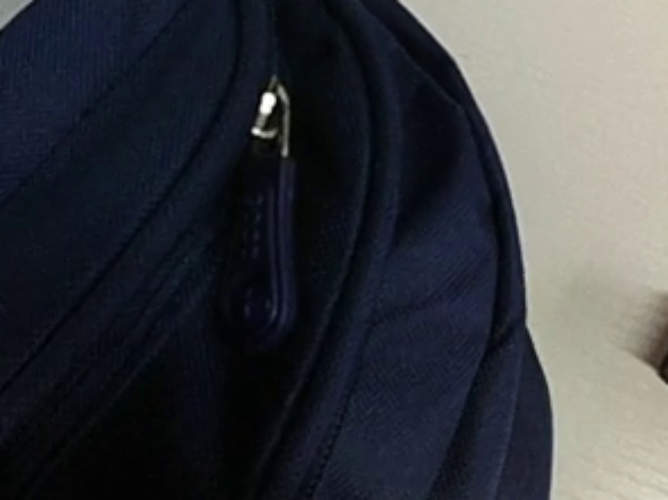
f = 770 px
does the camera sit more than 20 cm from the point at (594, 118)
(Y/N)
Y.
